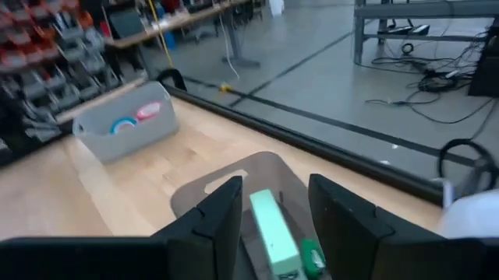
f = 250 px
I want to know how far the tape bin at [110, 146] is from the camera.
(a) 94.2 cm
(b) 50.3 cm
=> b
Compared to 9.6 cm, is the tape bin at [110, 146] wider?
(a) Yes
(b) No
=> a
